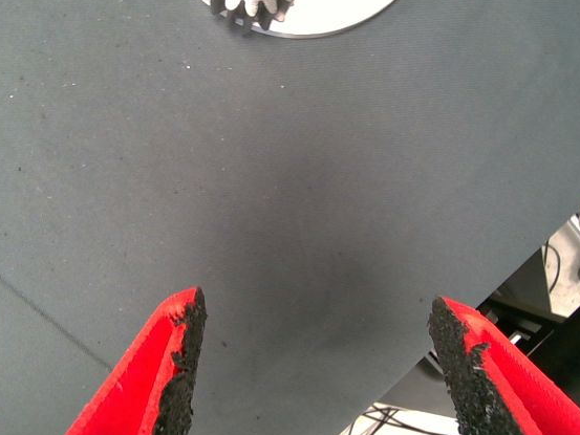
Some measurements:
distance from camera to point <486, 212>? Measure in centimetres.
21.9 centimetres

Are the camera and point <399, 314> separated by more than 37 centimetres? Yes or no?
no

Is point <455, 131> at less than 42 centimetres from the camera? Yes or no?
yes

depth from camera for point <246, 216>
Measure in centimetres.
19.8 centimetres

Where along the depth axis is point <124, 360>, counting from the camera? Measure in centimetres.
7.3 centimetres

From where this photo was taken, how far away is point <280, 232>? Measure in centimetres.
20.2 centimetres

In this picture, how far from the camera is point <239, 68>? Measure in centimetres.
18.7 centimetres

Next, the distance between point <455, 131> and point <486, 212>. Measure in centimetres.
4.7 centimetres

